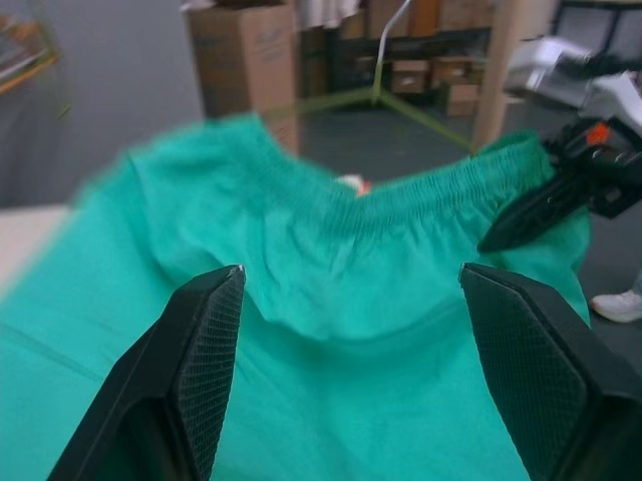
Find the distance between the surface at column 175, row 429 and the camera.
0.062 m
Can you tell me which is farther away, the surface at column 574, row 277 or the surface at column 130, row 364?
the surface at column 574, row 277
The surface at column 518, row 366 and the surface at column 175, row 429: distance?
0.064 m
